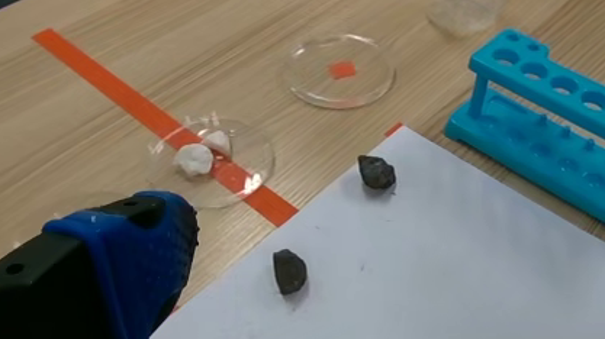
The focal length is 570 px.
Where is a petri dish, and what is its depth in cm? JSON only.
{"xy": [337, 71], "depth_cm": 47.9}
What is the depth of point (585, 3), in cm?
55.6
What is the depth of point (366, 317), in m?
0.34
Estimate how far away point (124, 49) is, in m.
0.49
